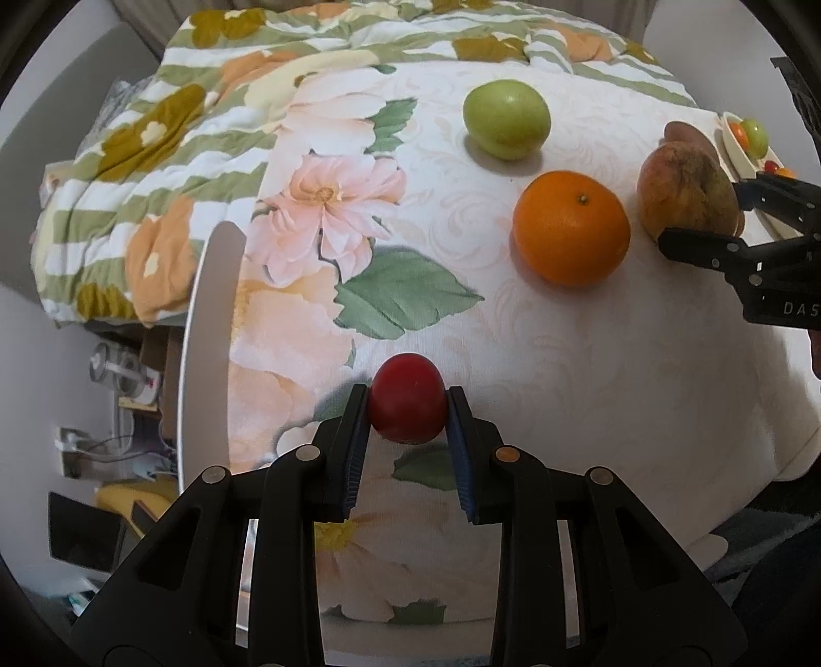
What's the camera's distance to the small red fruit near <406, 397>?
It's 0.102 m away.
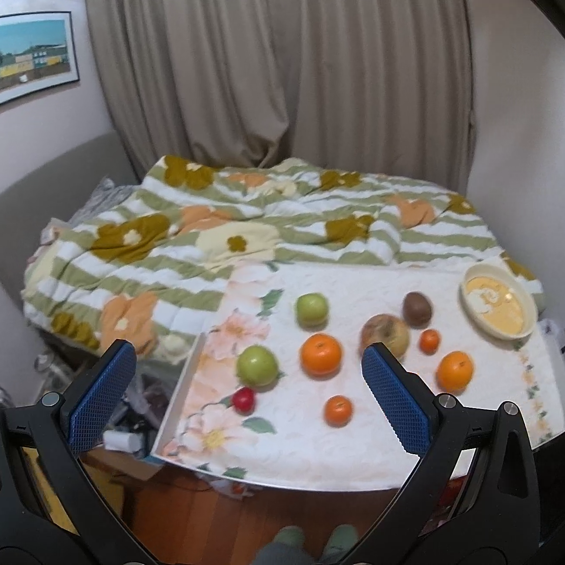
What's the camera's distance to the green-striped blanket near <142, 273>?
It's 0.856 m away.
